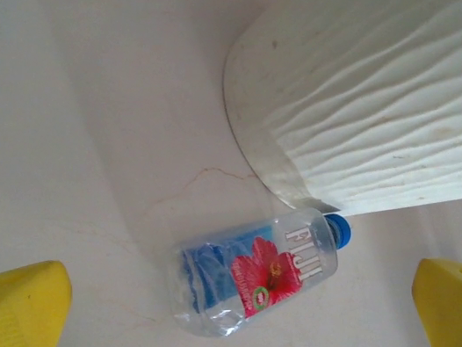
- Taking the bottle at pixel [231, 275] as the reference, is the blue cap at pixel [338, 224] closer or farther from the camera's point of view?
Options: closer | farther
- farther
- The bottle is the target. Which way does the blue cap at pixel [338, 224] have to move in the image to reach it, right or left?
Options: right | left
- left
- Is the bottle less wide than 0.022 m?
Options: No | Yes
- No
